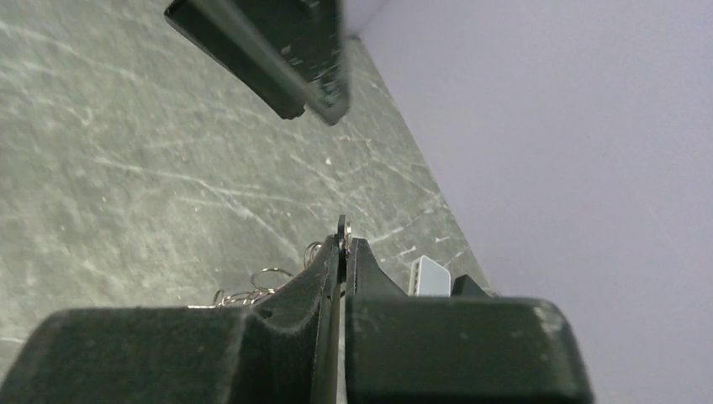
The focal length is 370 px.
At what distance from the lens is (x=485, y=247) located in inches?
28.43

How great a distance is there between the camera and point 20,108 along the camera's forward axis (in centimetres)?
35.8

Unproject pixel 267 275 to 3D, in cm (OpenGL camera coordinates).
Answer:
(-11.4, -9.0, -43.7)

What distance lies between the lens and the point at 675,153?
513 mm

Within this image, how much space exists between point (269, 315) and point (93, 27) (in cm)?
54.5

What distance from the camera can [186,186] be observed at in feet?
1.40

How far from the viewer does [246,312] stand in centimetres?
3.4

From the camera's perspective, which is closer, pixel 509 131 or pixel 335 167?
pixel 335 167

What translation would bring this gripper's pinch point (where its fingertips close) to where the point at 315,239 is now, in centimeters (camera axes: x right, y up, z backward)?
(-6.0, -3.5, -35.7)

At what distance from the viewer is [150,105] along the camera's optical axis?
446mm

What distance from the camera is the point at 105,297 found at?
0.33 m

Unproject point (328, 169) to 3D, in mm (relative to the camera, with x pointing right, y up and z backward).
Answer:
(-56, 49, -588)

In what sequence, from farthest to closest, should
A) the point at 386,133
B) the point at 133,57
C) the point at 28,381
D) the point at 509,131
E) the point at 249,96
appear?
1. the point at 386,133
2. the point at 509,131
3. the point at 249,96
4. the point at 133,57
5. the point at 28,381

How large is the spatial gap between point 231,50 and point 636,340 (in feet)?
2.27

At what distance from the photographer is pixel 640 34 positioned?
1.733ft

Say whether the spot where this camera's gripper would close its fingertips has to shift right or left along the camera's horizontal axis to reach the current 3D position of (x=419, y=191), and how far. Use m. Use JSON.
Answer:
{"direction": "right", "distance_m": 0.116}

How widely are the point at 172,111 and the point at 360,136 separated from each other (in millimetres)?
324

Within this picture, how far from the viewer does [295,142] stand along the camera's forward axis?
0.57m

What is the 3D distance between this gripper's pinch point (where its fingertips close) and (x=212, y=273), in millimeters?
302

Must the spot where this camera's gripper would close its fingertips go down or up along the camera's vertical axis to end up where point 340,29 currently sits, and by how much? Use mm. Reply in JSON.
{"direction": "up", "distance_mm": 78}

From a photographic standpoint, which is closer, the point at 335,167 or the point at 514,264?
the point at 335,167

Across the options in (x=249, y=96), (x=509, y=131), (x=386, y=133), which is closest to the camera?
(x=249, y=96)

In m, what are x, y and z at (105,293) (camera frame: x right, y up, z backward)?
(-0.235, -0.085, -0.330)

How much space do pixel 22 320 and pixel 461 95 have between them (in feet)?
2.33

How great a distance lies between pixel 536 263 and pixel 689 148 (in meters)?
0.28

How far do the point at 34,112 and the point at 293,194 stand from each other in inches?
11.48

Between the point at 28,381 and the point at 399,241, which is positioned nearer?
the point at 28,381
